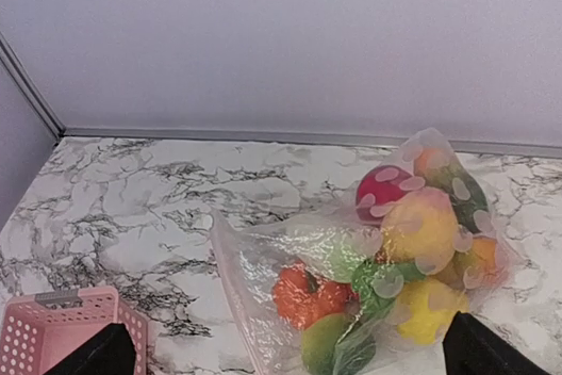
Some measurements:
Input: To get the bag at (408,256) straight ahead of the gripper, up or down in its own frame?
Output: Down
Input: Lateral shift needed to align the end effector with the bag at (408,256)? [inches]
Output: Right 4.1 in
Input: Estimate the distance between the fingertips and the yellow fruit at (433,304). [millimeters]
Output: Around 250 mm
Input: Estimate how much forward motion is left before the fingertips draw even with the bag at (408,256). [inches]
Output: Around 6.4 in
